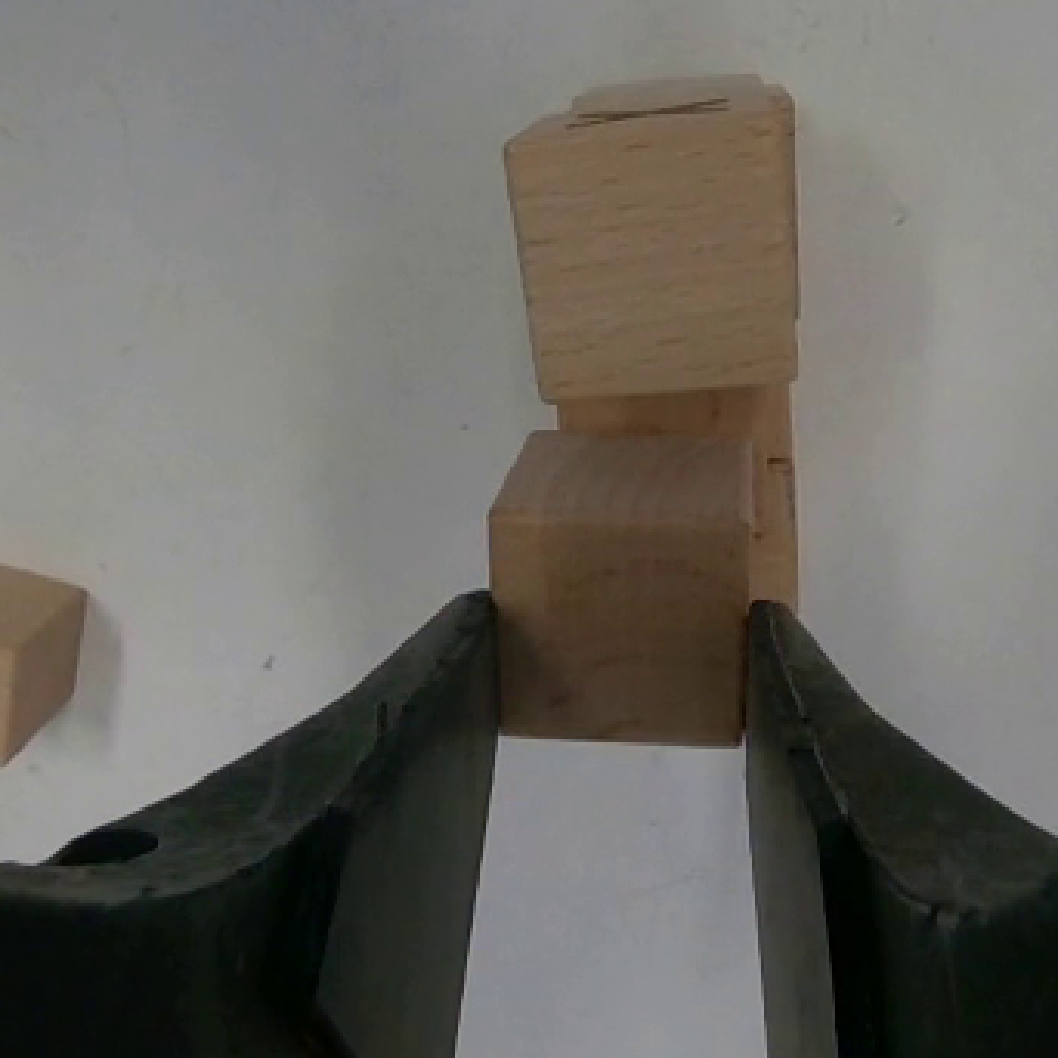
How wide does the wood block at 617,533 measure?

Approx. 3.0 centimetres

